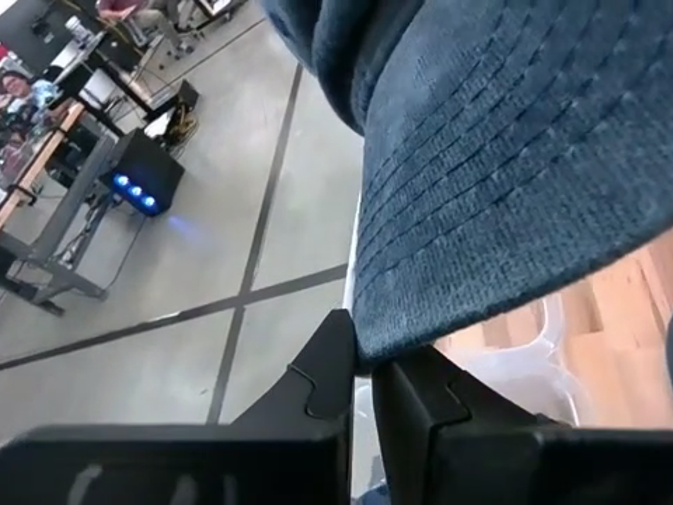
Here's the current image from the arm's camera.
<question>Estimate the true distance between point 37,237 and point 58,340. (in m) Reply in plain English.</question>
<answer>The straight-line distance between point 37,237 and point 58,340 is 0.79 meters.</answer>
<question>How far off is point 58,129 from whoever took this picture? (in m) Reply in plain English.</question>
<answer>The z-distance from the camera to point 58,129 is 3.42 meters.</answer>
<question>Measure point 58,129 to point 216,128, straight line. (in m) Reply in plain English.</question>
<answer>The actual distance between point 58,129 and point 216,128 is close to 1.25 meters.</answer>
